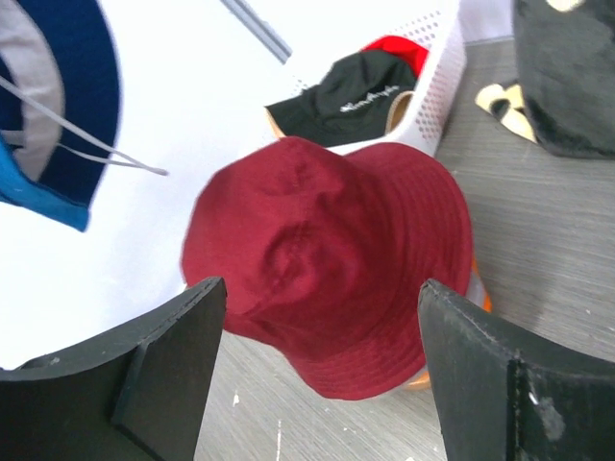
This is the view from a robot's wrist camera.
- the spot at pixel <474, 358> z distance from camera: 0.091 meters
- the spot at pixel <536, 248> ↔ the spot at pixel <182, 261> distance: 0.319 meters
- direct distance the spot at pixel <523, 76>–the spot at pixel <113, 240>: 0.755 meters
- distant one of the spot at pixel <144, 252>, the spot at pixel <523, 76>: the spot at pixel <144, 252>
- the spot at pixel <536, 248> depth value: 0.382 meters
